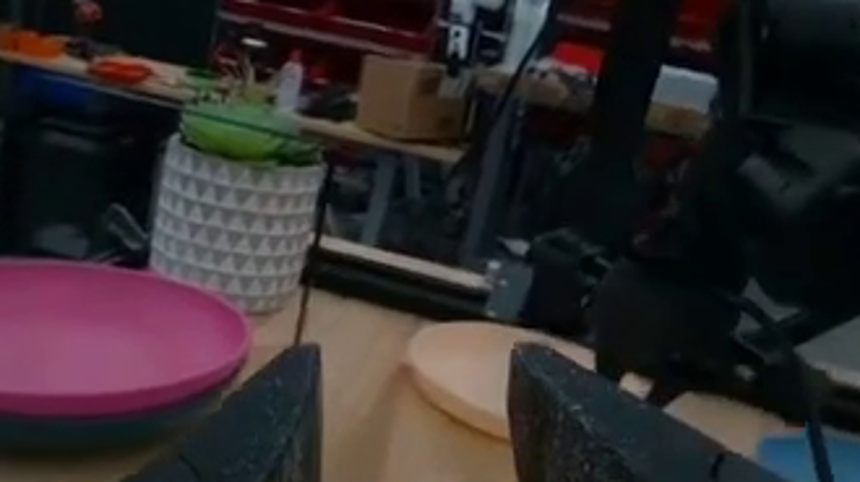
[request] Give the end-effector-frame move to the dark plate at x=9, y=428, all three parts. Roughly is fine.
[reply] left by 0.16m, then down by 0.14m, then forward by 0.21m
